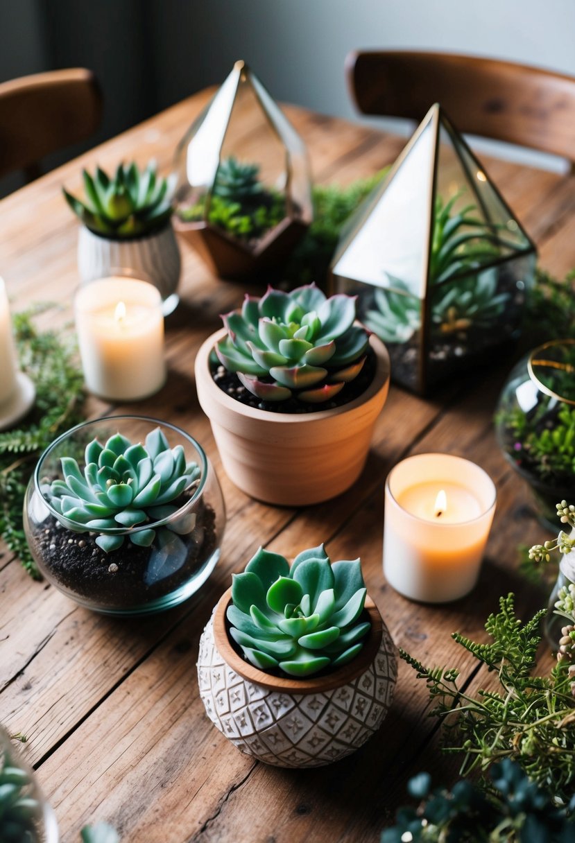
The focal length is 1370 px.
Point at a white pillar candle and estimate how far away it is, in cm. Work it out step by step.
Location: (436, 526)
Edge pixels: (426, 602), (444, 453)
Apparent size = sqrt((444 - 426)^2 + (602 - 453)^2) = 150 px
True size: about 9.7 cm
Distance from the camera = focal length * true size / apparent size = 1370 * 9.7 / 150 = 88.6 cm
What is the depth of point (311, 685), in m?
0.756
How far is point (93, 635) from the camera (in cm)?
87.1
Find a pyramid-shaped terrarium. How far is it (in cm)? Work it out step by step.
Location: (435, 258)
Edge pixels: (433, 107), (438, 380)
Apparent size = sqrt((438 - 433)^2 + (380 - 107)^2) = 273 px
True size: about 20.6 cm
Distance from the camera = focal length * true size / apparent size = 1370 * 20.6 / 273 = 103.4 cm
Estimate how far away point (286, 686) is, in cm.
75.3
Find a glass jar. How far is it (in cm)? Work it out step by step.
Location: (125, 547)
Edge pixels: (32, 478), (216, 562)
Apparent size = sqrt((216 - 32)^2 + (562 - 478)^2) = 202 px
True size: about 12.5 cm
Distance from the camera = focal length * true size / apparent size = 1370 * 12.5 / 202 = 84.8 cm
